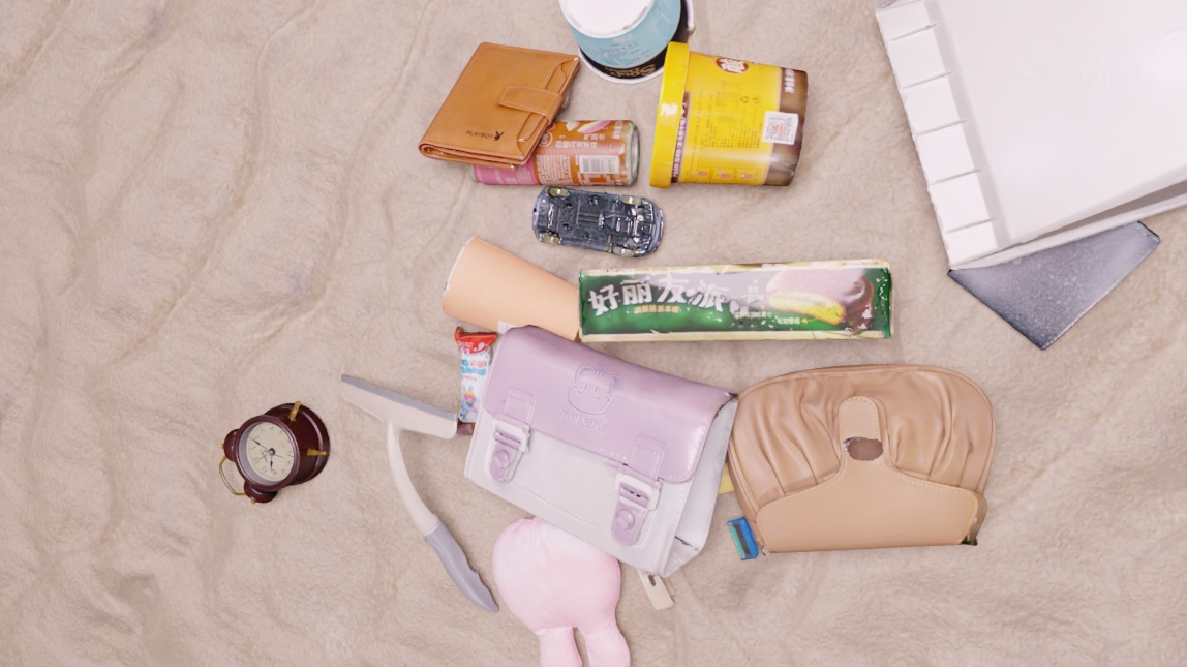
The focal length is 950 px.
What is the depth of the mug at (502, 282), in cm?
85.2
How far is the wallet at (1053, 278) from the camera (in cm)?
74.5
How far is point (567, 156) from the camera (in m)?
0.815
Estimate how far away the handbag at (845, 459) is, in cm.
75.5
